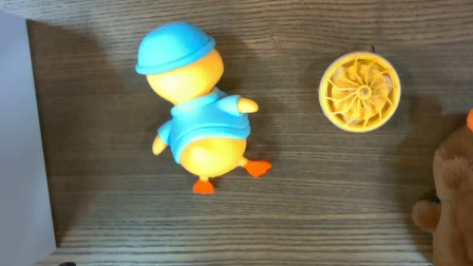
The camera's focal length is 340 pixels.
Q: If you widened the canvas to add room next to the yellow disc on the side away from the yellow toy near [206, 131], which edge would you extend, left or right? Answer in JSON.
A: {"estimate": "right"}
Q: If someone said the yellow disc is to the right of the yellow toy in this photo, would they be right? Answer in JSON.
A: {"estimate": "yes"}
